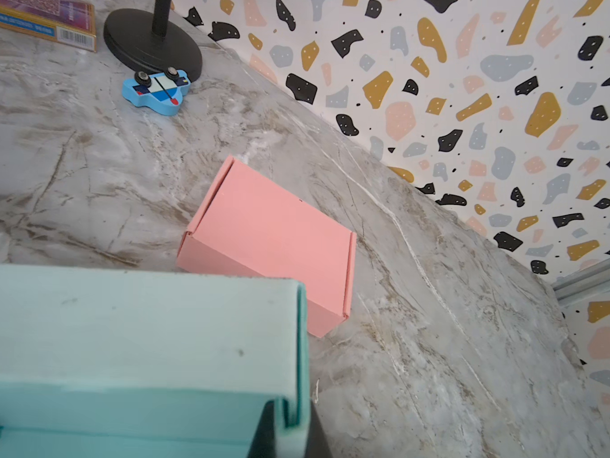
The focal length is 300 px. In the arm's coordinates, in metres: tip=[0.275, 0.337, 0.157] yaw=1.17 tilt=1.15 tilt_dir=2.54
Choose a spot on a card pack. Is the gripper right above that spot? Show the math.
Card pack: pixel (37, 10)
Going straight down, the gripper lands at: (196, 453)
Offset right in the image ≈ -0.221 m
Offset up in the image ≈ 0.342 m
Image right, in the arm's axes = (cos(yaw), sin(yaw)) = (cos(1.17), sin(1.17)) = (0.390, 0.921)
Image up, in the arm's axes = (-sin(yaw), cos(yaw)) = (-0.921, 0.390)
Move = offset right × image right + offset up × image up = -0.221 × (0.390, 0.921) + 0.342 × (-0.921, 0.390) = (-0.401, -0.070) m
Target = tip + move = (0.275, 0.337) + (-0.401, -0.070) = (-0.126, 0.267) m
Length of the move = √((-0.401)² + (-0.070)²) = 0.407 m
Lined up (within 0.02 m)? 0.407 ≥ 0.02, so no
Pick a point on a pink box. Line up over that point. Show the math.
Pink box: pixel (275, 244)
Going straight down, the gripper lands at: (196, 453)
Offset right in the image ≈ 0.036 m
Offset up in the image ≈ 0.142 m
Image right, in the arm's axes = (cos(yaw), sin(yaw)) = (cos(1.17), sin(1.17)) = (0.390, 0.921)
Image up, in the arm's axes = (-sin(yaw), cos(yaw)) = (-0.921, 0.390)
Move = offset right × image right + offset up × image up = 0.036 × (0.390, 0.921) + 0.142 × (-0.921, 0.390) = (-0.117, 0.089) m
Target = tip + move = (0.275, 0.337) + (-0.117, 0.089) = (0.158, 0.426) m
Length of the move = √((-0.117)² + 0.089²) = 0.147 m
Lined up already (within 0.02 m)? 0.147 ≥ 0.02, so no
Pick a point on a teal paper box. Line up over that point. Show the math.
Teal paper box: pixel (75, 332)
Going straight down, the gripper lands at: (196, 453)
Offset right in the image ≈ -0.064 m
Offset up in the image ≈ 0.018 m
Image right, in the arm's axes = (cos(yaw), sin(yaw)) = (cos(1.17), sin(1.17)) = (0.390, 0.921)
Image up, in the arm's axes = (-sin(yaw), cos(yaw)) = (-0.921, 0.390)
Move = offset right × image right + offset up × image up = -0.064 × (0.390, 0.921) + 0.018 × (-0.921, 0.390) = (-0.042, -0.052) m
Target = tip + move = (0.275, 0.337) + (-0.042, -0.052) = (0.233, 0.285) m
Length of the move = √((-0.042)² + (-0.052)²) = 0.067 m
Lined up already (within 0.02 m)? 0.067 ≥ 0.02, so no
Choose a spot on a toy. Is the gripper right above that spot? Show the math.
Toy: pixel (154, 92)
Going straight down, the gripper lands at: (196, 453)
Offset right in the image ≈ -0.101 m
Offset up in the image ≈ 0.299 m
Image right, in the arm's axes = (cos(yaw), sin(yaw)) = (cos(1.17), sin(1.17)) = (0.390, 0.921)
Image up, in the arm's axes = (-sin(yaw), cos(yaw)) = (-0.921, 0.390)
Move = offset right × image right + offset up × image up = -0.101 × (0.390, 0.921) + 0.299 × (-0.921, 0.390) = (-0.315, 0.024) m
Target = tip + move = (0.275, 0.337) + (-0.315, 0.024) = (-0.040, 0.361) m
Length of the move = √((-0.315)² + 0.024²) = 0.316 m
Lined up (within 0.02 m)? 0.316 ≥ 0.02, so no
